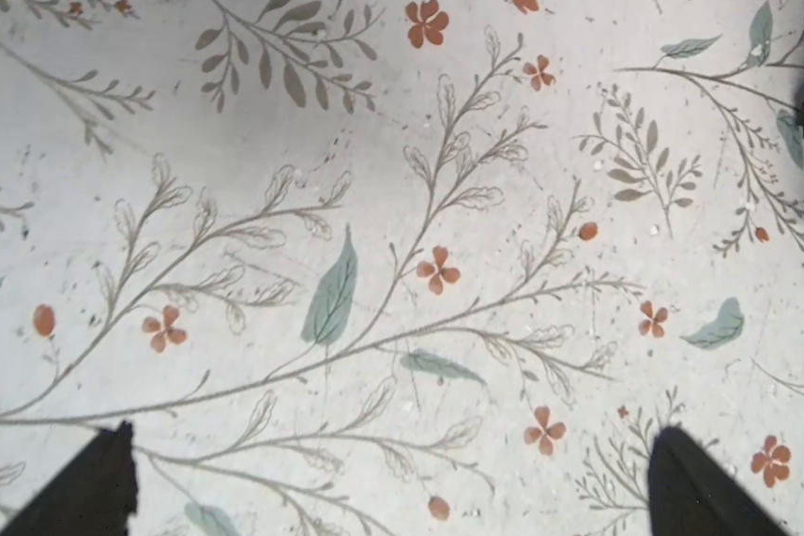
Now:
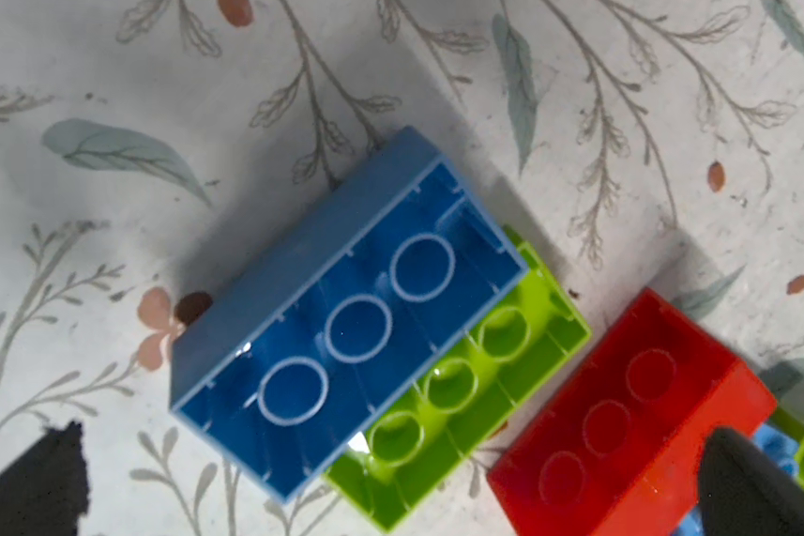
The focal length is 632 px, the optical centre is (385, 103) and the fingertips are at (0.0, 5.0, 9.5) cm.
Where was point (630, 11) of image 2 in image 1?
[295, 437]
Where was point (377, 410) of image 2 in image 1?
out of view
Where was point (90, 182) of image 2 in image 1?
out of view
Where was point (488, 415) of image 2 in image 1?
out of view
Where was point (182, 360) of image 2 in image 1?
out of view
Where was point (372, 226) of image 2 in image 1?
out of view
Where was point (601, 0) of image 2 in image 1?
[267, 444]
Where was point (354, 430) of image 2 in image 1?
out of view
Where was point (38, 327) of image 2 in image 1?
out of view
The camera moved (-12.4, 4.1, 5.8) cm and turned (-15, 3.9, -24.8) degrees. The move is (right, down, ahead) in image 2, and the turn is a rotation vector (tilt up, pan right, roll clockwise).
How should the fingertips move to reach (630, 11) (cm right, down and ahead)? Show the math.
Same point in image 1: (295, 437)
Lens distortion: small
Corrected for the turn = (295, 437) rotated by (15, -3.9, 24.8) degrees = (171, 185)
Shift in x = 171 − 630 = -459 px
Pixels from centre = 171 − 385 = -214 px
Depth = (focal length × move right − pixels from centre × move ahead) / shift = (632 × (-12.4) − (-214) × 5.8) / (-459) = (-7836.8 − (-1241.2)) / (-459) = -6595.6 / (-459) = 14.4 cm
Right of the camera = (x − centre x) × depth / focal length = (630 − 385) × 14.4 / 632 = 5.6 cm
Down from the camera = (y − centre y) × depth / focal length = (11 − 103) × 14.4 / 632 = -2.1 cm
From the fingertips = (right, down, depth) − fingertips = (5.6, -2.1, 14.4) − (0.0, 5.0, 9.5) = (5.6, -7.1, 4.9) cm
Between the fingers? no
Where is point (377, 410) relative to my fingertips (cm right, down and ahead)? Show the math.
Same point in image 1: out of view, so can't triangulate
Depth by eye ≈ 12.1 cm
Right of the camera ≈ -0.1 cm
Down from the camera ≈ 5.5 cm
From the fingertips = (right, down, depth) − fingertips = (-0.1, 5.5, 12.1) − (0.0, 5.0, 9.5) = (-0.1, 0.5, 2.6) cm
Between the fingers? no
